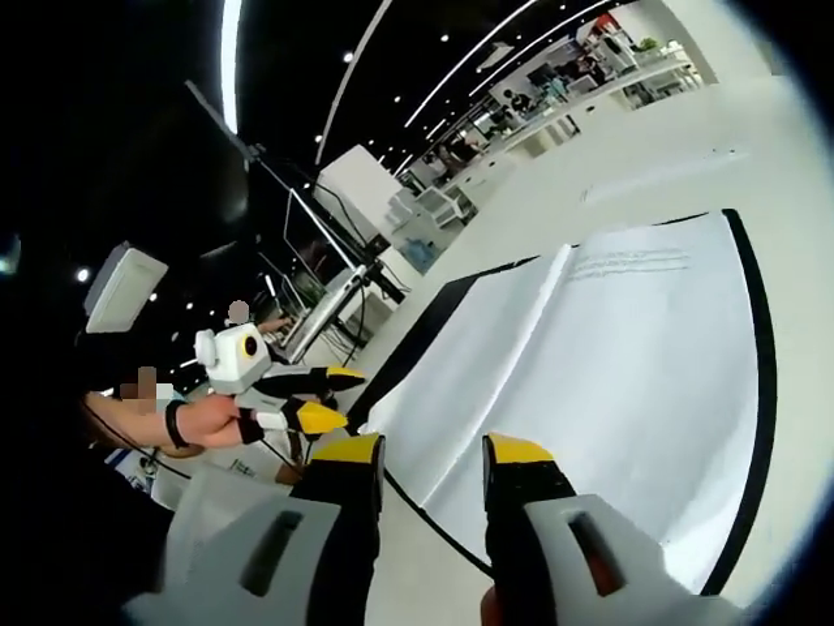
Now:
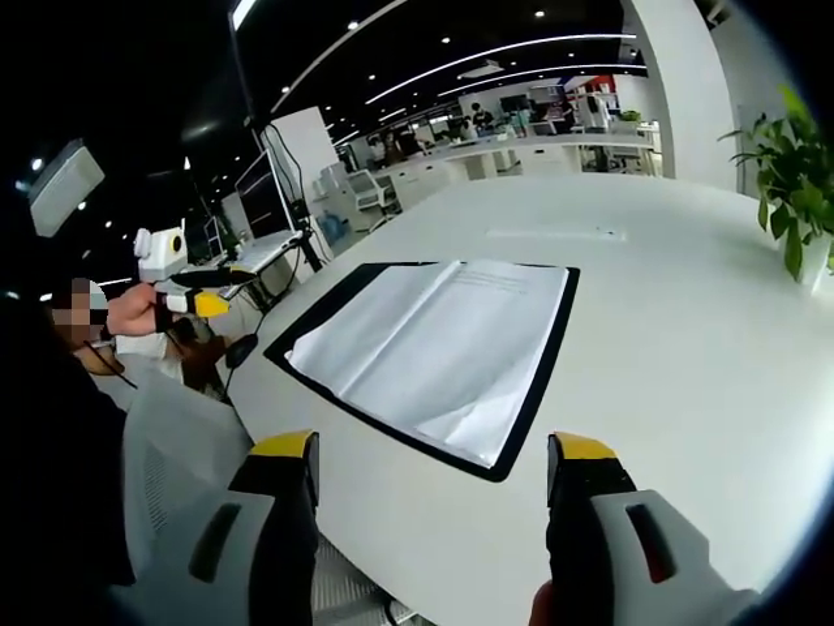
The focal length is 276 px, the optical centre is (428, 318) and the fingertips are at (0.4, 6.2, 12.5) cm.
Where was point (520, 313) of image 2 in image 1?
[697, 296]
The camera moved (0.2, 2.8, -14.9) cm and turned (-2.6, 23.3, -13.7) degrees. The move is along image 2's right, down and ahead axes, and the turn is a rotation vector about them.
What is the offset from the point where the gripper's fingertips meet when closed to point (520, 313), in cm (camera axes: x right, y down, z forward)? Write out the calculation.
Match in image 1: (697, 296)
Lens distortion: too large to triangulate
Estimated depth ≈ 31.8 cm
Right of the camera ≈ 11.1 cm
Down from the camera ≈ -0.6 cm
Offset = (right, down, depth) - fingertips = (11.1, -0.6, 31.8) - (0.4, 6.2, 12.5) = (10.7, -6.8, 19.3) cm
Would closing now pinch that exact spot? no
